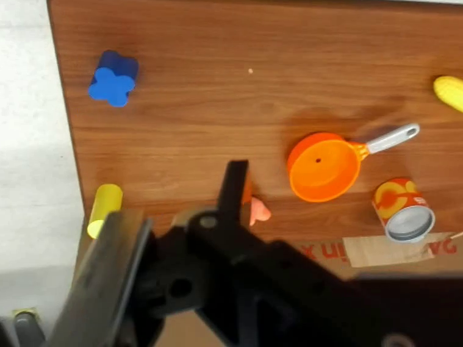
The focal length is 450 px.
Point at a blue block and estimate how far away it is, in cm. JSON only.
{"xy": [113, 78], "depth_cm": 41.2}
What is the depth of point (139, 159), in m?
0.514
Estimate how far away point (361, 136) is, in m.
0.546
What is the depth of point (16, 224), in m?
1.384
